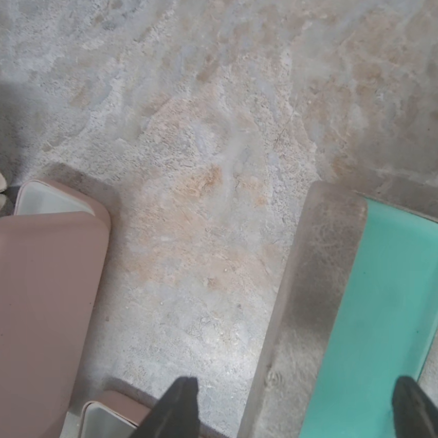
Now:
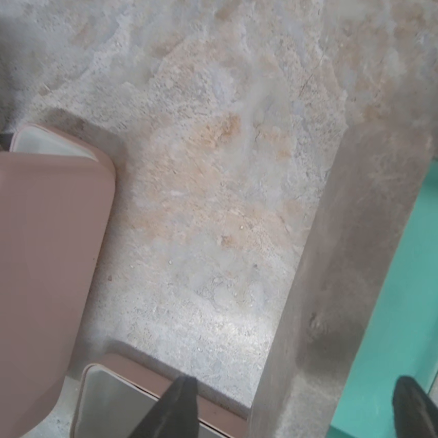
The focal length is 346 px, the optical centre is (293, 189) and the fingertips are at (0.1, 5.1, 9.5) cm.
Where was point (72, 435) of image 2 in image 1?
out of view
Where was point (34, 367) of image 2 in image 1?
[37, 406]
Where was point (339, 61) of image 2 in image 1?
[307, 116]
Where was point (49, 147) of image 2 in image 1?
[51, 201]
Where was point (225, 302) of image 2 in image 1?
[212, 340]
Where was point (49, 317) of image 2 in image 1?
[49, 360]
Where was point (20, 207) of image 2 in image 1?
[20, 265]
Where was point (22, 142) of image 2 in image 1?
[27, 197]
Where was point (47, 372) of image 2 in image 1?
[49, 410]
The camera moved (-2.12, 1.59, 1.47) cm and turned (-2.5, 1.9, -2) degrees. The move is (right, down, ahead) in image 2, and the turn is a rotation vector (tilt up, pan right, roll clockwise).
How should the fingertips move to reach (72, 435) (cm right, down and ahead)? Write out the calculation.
Same point in image 1: out of view, so can't triangulate
Depth by eye ≈ 23.3 cm
Right of the camera ≈ -14.9 cm
Down from the camera ≈ 15.4 cm
Offset = (right, down, depth) - fingertips = (-14.9, 15.4, 23.3) - (0.1, 5.1, 9.5) = (-15.0, 10.3, 13.8) cm
If I closed now, would that point be between the fingertips? no
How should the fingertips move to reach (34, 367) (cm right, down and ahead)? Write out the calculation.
Same point in image 1: (37, 406)
Lens distortion: small
With the camera's turn undone = (37, 406) rotated by (2.5, -1.9, 2) degrees = (18, 382)
Disparity in x = 18 - 34 = -16 px
Pixels from centre = 18 - 293 = -275 px
Depth = (focal length · move right - pixels from centre · move ahead) / disparity = (346 · (-2.12) - (-275) · 1.47) / (-16) = (-733.52 - (-404.25)) / (-16) = -329.27 / (-16) = 20.6 cm
Right of the camera ≈ -15.5 cm
Down from the camera ≈ 9.8 cm
Offset = (right, down, depth) - fingertips = (-15.5, 9.8, 20.6) - (0.1, 5.1, 9.5) = (-15.6, 4.7, 11.1) cm
If I closed now, would that point be between the fingertips? no
